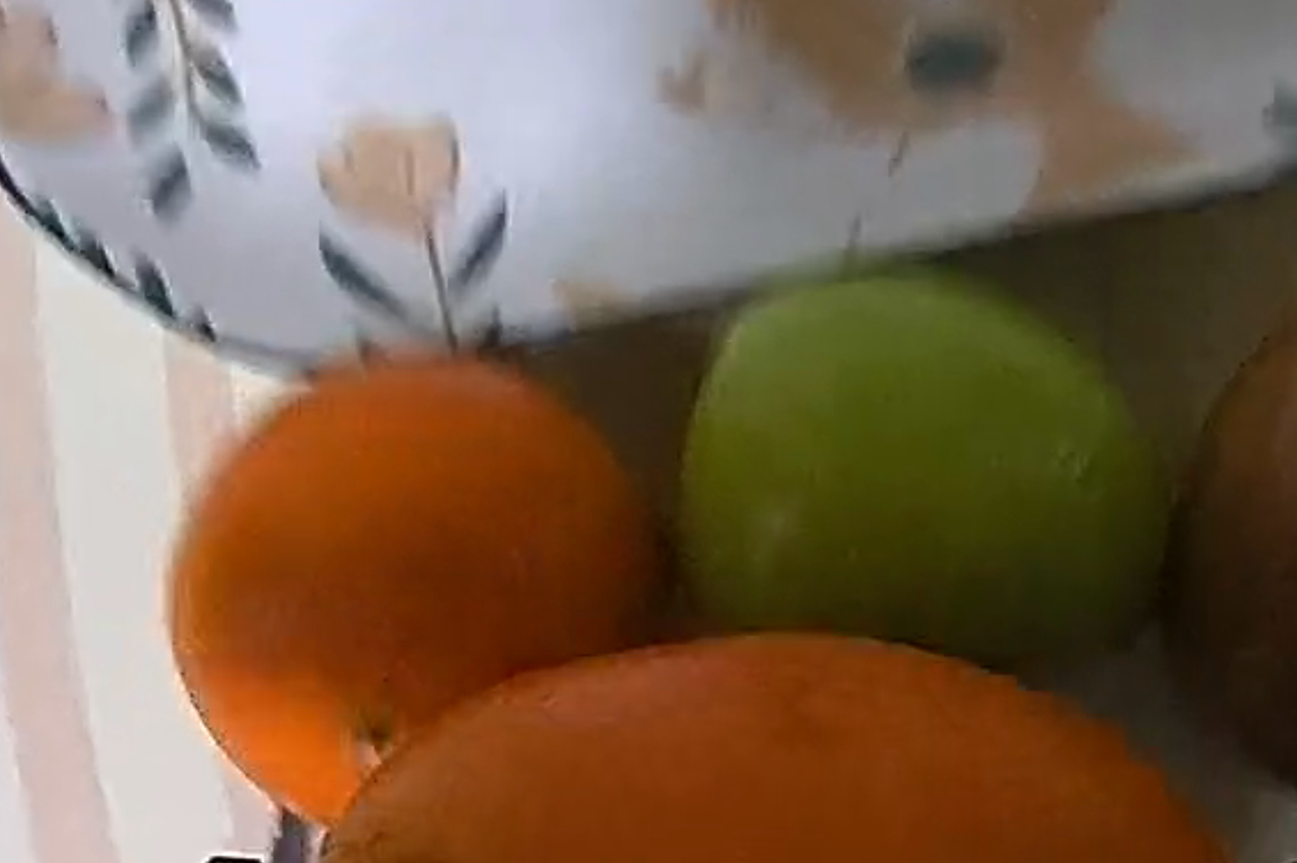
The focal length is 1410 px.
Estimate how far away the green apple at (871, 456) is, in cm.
17.4
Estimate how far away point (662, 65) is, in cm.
20.4
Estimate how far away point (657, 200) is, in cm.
19.8
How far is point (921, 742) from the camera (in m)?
0.10
